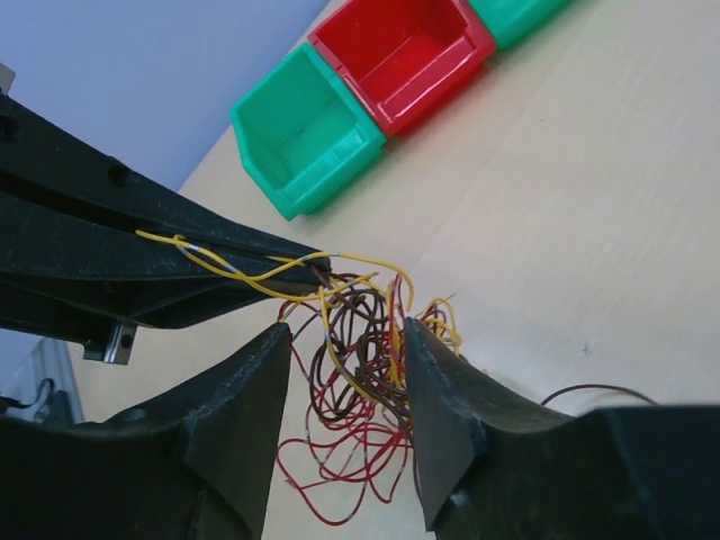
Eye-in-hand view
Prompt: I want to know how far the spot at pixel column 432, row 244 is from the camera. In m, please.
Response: about 0.340 m

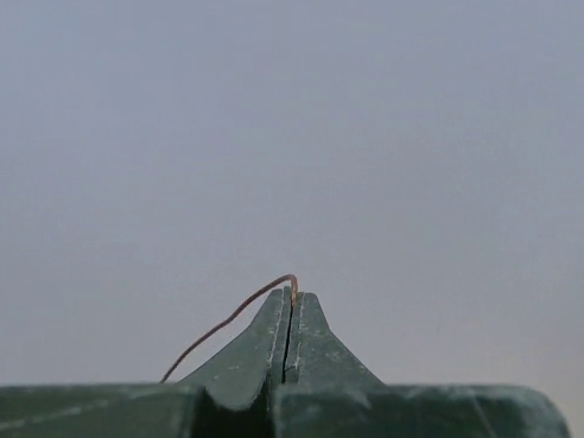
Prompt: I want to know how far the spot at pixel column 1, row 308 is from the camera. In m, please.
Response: about 0.551 m

